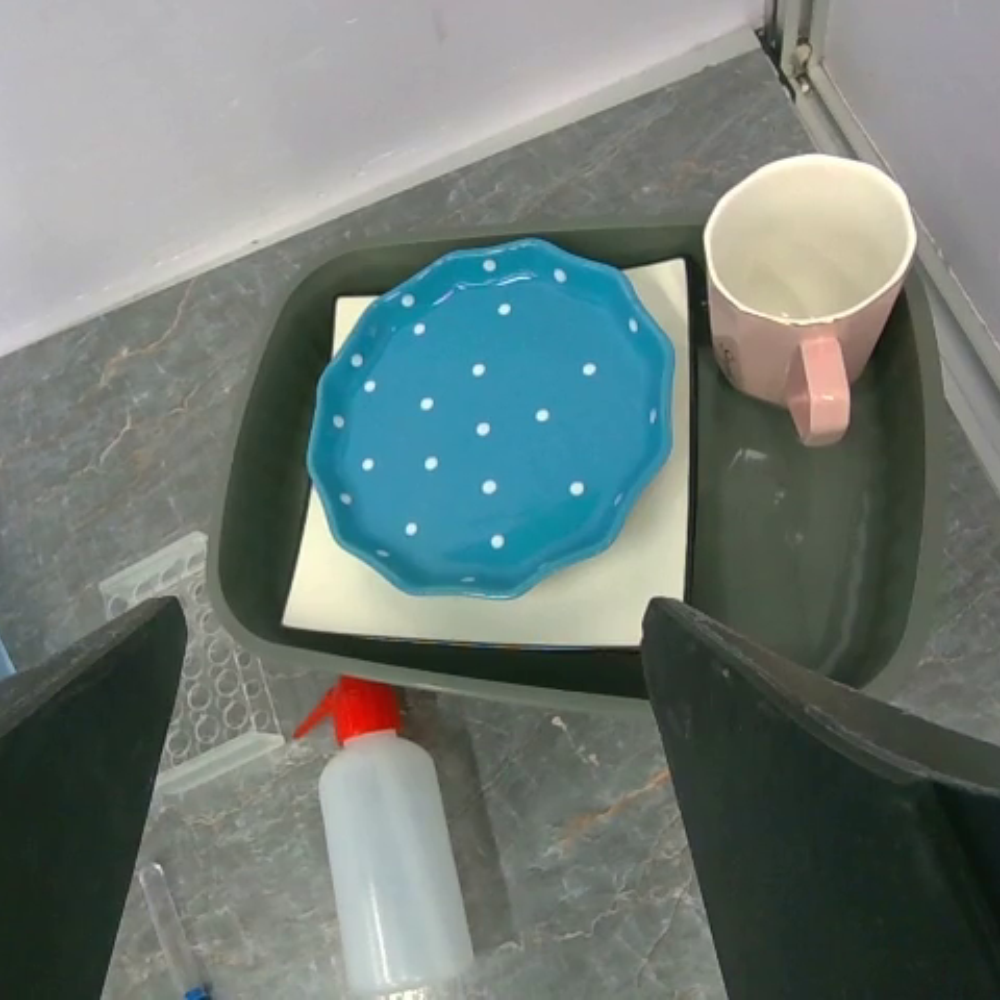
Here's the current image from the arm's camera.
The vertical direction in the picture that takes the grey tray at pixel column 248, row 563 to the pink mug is up.
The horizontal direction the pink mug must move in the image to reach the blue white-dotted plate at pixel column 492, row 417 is left.
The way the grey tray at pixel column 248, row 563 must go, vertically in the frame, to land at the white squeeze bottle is down.
